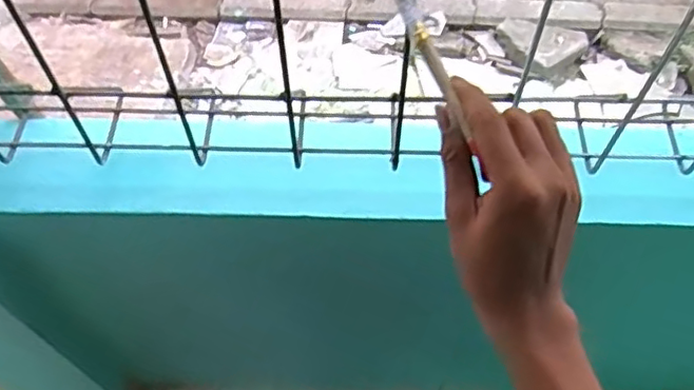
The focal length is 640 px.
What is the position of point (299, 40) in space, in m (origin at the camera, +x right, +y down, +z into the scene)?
(-0.150, -0.487, 2.004)

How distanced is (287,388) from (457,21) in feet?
4.349

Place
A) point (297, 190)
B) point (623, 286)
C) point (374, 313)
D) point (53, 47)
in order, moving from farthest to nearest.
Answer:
1. point (53, 47)
2. point (623, 286)
3. point (374, 313)
4. point (297, 190)

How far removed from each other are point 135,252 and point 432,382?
1.872 ft

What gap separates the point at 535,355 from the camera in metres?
0.361

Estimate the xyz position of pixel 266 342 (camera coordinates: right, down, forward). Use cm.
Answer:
(-14.5, 26.6, 116.3)

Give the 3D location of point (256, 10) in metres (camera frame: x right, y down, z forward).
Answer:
(-0.289, -0.596, 2.053)

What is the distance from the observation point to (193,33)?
6.632 feet

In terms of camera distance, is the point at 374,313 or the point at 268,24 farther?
the point at 268,24

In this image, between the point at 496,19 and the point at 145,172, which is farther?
the point at 496,19

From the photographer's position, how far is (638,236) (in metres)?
1.281

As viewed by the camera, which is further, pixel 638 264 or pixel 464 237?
pixel 638 264

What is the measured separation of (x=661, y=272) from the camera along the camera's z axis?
1270 mm

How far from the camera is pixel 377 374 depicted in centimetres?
118.7

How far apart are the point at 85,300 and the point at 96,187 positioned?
38.5 centimetres

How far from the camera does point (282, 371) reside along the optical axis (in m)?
1.181

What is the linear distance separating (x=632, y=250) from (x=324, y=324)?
2.156 ft

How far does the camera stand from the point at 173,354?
3.713 feet

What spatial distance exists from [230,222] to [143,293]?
0.181 m

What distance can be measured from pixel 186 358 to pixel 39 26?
4.302 ft

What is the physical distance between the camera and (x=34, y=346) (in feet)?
3.611

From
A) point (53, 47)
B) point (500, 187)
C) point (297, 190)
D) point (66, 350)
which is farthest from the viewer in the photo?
point (53, 47)

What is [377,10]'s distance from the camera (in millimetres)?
2046
